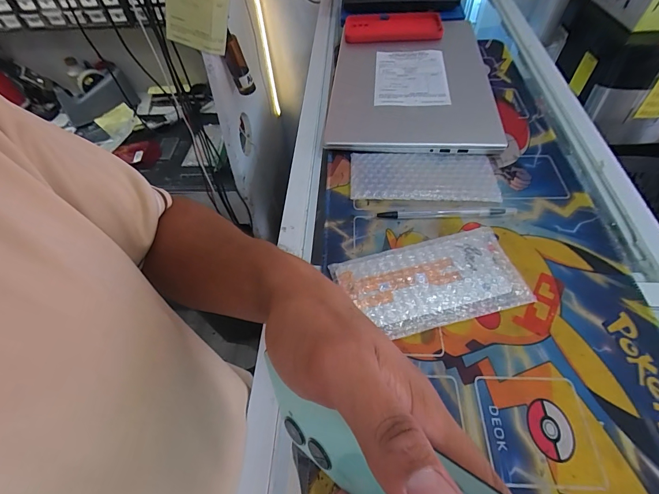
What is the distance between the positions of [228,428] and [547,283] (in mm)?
305

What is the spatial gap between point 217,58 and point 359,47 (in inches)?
10.27

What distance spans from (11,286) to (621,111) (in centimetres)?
102.2

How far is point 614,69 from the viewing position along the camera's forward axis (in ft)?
2.253

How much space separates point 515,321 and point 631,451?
113 millimetres

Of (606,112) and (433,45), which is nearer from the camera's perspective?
(433,45)

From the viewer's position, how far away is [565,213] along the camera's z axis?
1.211 ft

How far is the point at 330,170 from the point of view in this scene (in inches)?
17.21

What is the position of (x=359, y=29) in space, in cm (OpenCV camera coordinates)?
(5.3, -39.1, 61.7)

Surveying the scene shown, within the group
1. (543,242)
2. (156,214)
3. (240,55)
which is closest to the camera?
(156,214)

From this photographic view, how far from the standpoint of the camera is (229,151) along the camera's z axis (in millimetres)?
765

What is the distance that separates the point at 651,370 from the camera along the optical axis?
27.6 centimetres

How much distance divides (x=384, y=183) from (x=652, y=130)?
792mm

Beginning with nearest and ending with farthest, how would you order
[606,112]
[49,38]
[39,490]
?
[39,490], [606,112], [49,38]

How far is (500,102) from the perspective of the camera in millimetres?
497

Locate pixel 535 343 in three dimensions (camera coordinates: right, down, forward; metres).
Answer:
(0.176, 0.082, 0.294)

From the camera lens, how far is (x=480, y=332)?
302 millimetres

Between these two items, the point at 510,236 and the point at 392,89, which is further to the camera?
the point at 392,89

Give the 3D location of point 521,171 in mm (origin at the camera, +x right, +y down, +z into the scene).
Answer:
(230, -90, 411)

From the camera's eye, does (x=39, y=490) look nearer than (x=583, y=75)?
Yes

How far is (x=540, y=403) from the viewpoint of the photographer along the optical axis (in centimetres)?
26.9

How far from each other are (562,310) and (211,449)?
308mm

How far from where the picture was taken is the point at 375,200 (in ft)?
1.280
